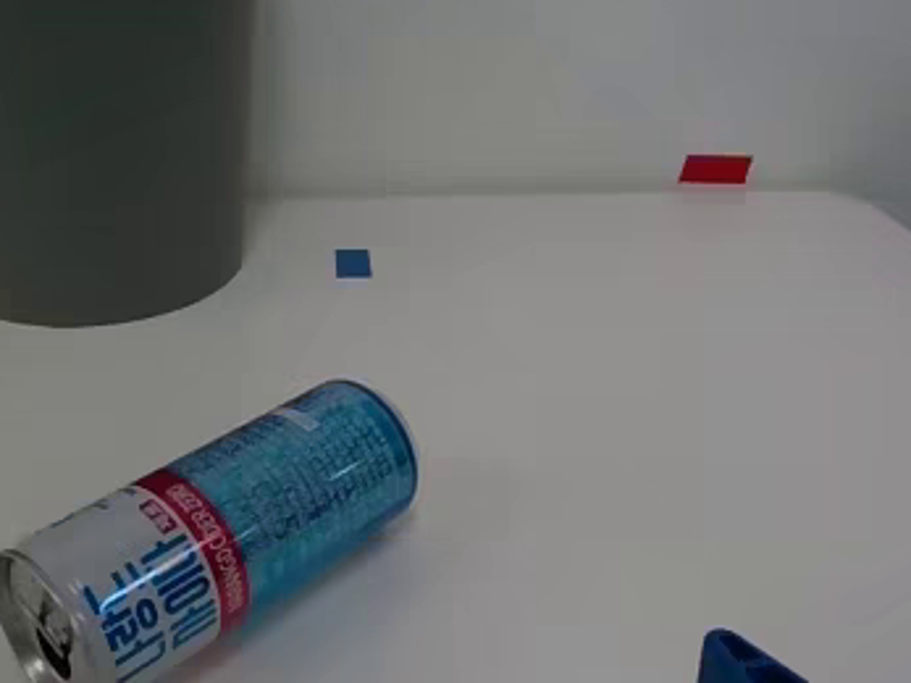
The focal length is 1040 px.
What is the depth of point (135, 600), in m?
0.27
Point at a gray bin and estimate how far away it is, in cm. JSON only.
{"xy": [64, 43], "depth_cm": 42.6}
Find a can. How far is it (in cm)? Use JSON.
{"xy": [95, 610], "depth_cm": 26.6}
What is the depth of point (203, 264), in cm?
52.2
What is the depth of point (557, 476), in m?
0.39
